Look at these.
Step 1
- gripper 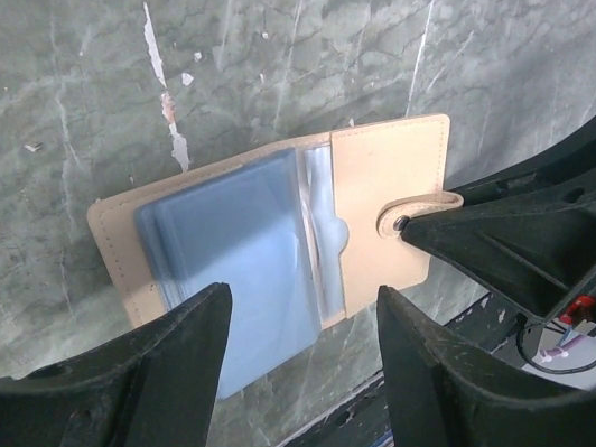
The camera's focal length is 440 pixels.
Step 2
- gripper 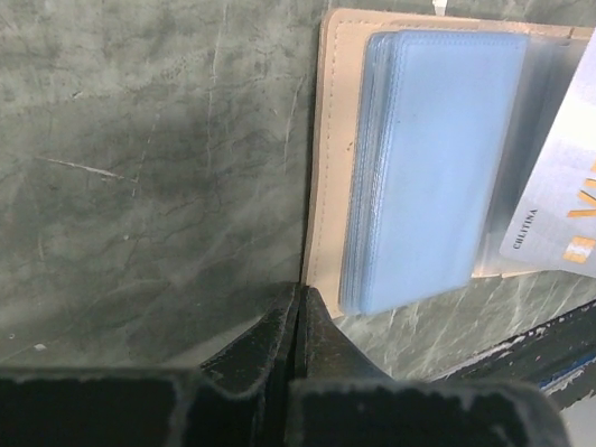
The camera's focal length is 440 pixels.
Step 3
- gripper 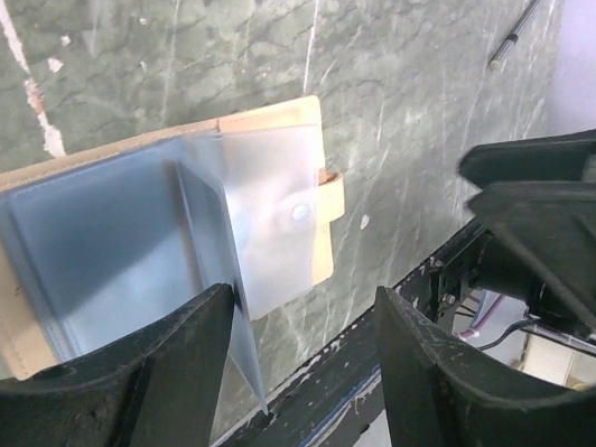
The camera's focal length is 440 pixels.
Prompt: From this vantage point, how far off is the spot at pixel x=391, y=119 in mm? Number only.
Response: 297

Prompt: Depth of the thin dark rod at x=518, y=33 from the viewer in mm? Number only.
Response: 416

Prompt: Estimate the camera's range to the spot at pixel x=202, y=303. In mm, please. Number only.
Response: 123

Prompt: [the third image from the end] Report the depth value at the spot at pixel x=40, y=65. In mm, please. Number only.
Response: 132

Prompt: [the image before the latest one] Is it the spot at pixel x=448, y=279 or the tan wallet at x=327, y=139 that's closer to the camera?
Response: tan wallet at x=327, y=139

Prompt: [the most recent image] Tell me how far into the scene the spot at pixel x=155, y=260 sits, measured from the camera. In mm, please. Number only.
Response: 173

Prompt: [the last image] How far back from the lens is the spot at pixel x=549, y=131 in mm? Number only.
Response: 639

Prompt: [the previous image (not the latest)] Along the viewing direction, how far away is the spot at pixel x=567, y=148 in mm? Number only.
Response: 147

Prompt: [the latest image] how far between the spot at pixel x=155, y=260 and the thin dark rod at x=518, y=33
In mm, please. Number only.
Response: 411

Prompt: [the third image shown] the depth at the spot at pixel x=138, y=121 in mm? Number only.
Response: 170

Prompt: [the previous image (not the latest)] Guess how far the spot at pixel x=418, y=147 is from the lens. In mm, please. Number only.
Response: 135

